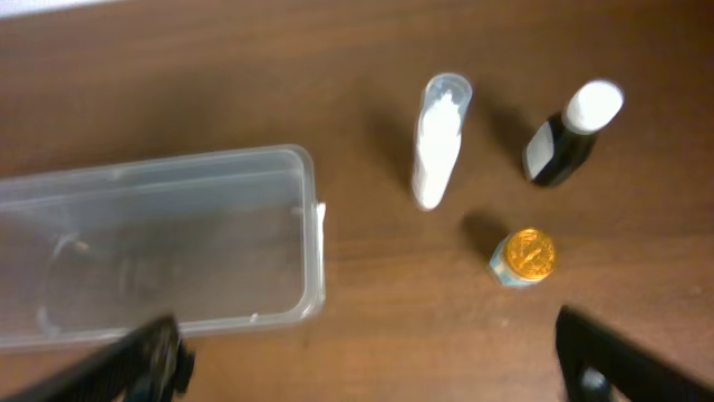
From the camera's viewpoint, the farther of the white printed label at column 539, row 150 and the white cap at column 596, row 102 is the white printed label.
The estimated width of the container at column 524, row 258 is 3.9 cm.
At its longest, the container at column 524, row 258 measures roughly 5.6 cm.
